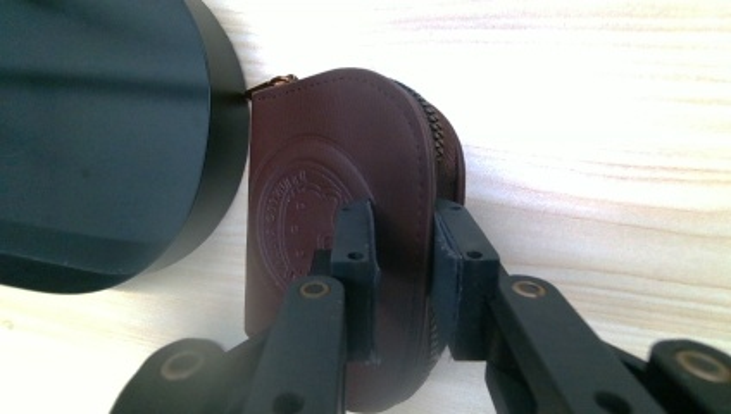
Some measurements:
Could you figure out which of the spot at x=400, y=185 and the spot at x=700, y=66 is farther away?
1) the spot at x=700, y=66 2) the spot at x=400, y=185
1
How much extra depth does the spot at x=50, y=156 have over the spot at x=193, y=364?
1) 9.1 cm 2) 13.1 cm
2
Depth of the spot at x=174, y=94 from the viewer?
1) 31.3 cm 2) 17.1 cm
2
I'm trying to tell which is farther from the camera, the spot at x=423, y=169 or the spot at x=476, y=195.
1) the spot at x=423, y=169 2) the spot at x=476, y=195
2
